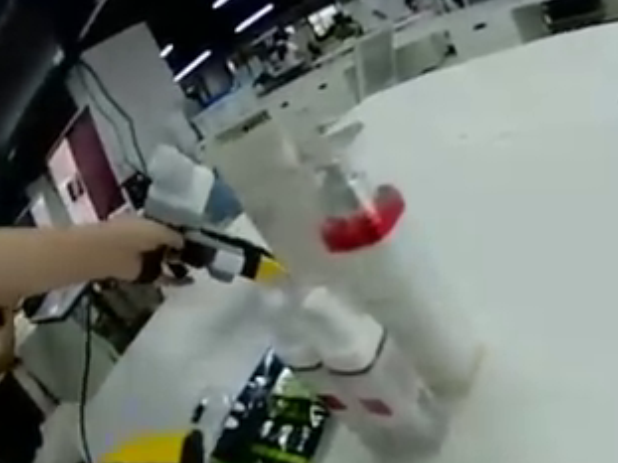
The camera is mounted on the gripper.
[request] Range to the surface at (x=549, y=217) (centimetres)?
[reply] 31.0 centimetres
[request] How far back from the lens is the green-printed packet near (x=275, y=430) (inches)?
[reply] 11.5 inches
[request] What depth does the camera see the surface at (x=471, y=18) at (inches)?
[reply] 79.4 inches
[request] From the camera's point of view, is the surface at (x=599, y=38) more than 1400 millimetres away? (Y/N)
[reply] N
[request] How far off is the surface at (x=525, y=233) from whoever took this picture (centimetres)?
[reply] 31.1 centimetres
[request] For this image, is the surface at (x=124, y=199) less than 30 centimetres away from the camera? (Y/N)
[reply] N
